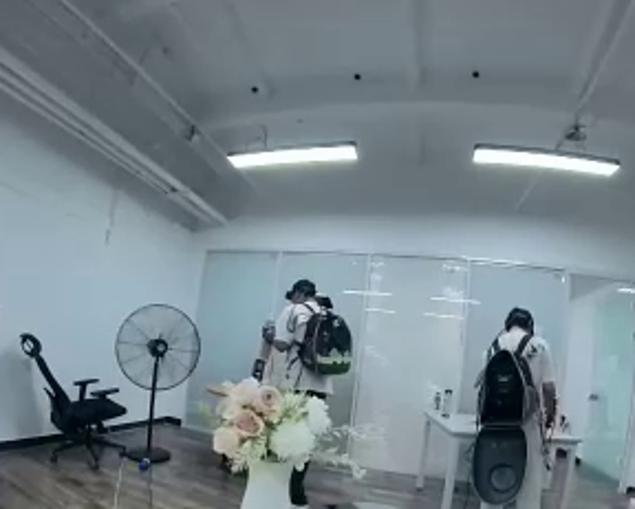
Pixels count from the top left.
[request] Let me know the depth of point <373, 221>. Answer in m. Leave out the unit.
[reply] 4.05
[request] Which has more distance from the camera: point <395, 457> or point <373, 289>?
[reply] point <373, 289>
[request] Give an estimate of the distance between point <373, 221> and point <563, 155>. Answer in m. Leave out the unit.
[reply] 2.17
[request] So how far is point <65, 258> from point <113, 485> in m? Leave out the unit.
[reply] 2.08
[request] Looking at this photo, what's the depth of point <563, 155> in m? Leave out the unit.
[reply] 2.35
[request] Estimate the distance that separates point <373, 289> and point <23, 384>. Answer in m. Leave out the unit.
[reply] 3.61
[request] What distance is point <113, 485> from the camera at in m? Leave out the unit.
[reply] 1.78
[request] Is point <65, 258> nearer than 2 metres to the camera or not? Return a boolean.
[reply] false
